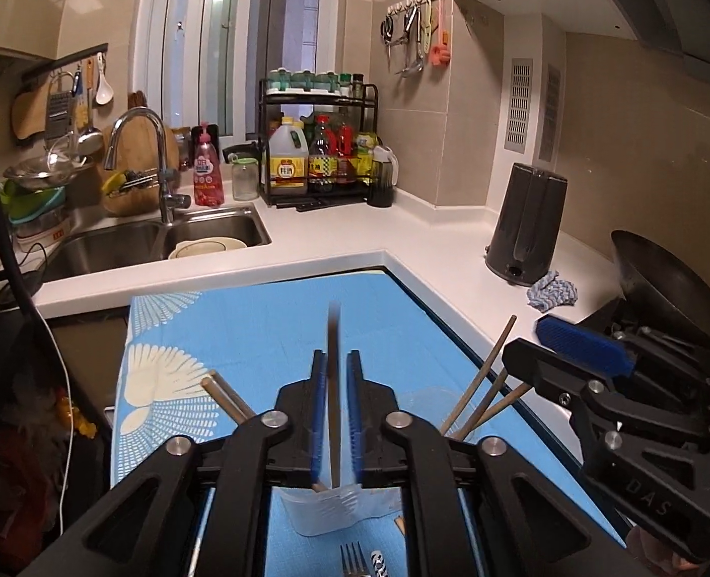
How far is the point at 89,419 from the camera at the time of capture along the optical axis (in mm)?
534

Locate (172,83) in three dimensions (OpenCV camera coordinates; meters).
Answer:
(-0.666, -0.763, 0.815)

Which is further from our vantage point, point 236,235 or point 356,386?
point 236,235

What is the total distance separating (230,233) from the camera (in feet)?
2.93

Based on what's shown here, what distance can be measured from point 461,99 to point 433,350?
2.195ft

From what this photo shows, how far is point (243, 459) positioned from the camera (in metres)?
0.06

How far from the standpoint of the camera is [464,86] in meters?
0.68

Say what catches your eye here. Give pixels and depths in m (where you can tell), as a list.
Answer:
- blue patterned mat [256,327]: 0.498 m
- dark chopstick [334,397]

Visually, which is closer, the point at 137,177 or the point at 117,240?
the point at 137,177

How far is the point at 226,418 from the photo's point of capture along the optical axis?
348mm

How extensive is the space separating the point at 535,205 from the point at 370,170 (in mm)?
624

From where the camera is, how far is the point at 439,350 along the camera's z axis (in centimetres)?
49.7

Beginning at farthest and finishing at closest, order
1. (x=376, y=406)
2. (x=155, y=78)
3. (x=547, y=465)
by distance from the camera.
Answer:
1. (x=155, y=78)
2. (x=547, y=465)
3. (x=376, y=406)

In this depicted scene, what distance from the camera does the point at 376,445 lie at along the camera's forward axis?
0.07 m

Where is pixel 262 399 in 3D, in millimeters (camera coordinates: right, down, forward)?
(-123, 149, 383)

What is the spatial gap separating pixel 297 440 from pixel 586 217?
3.286 ft

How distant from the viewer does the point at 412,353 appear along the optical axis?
48.7 cm

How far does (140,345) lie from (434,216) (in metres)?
0.79
